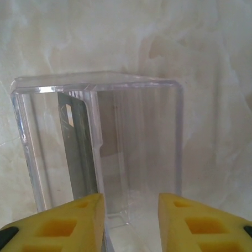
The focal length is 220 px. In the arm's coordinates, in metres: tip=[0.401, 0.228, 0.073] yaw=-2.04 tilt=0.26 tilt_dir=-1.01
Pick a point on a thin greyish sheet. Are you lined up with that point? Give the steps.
Thin greyish sheet: pixel (79, 147)
Spot straight below the gripper: (119, 153)
Gap right in the picture ≈ -0.026 m
Gap up in the picture ≈ 0.006 m
Picture right, in the arm's axes = (cos(yaw), sin(yaw)) = (cos(-2.04), sin(-2.04)) = (-0.452, -0.892)
Picture up, in the arm's axes = (-sin(yaw), cos(yaw)) = (0.892, -0.452)
Move = gap right × picture right + gap up × picture up = -0.026 × (-0.452, -0.892) + 0.006 × (0.892, -0.452) = (0.017, 0.020) m
New position = tip + move = (0.401, 0.228) + (0.017, 0.020) = (0.418, 0.248) m
Length of the move = √(0.017² + 0.020²) = 0.026 m
Lined up (within 0.02 m)? 0.026 ≥ 0.02, so no
